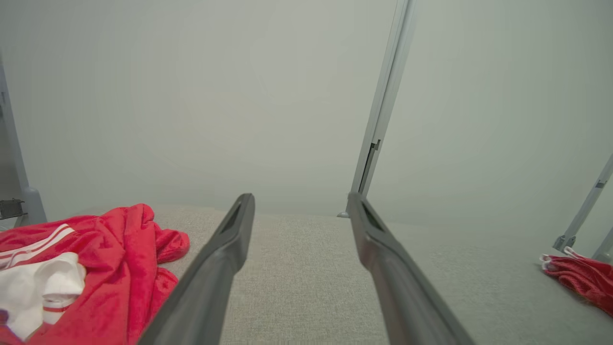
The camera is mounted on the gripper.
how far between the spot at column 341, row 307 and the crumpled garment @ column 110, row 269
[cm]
23.9

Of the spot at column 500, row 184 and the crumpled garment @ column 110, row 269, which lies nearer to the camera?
crumpled garment @ column 110, row 269

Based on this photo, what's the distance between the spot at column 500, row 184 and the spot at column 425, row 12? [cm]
66.0

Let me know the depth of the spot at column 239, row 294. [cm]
26.3

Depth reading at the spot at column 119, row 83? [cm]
57.6

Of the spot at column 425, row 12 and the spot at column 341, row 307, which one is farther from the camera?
spot at column 425, row 12

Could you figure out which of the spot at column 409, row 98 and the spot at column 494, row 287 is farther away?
spot at column 409, row 98

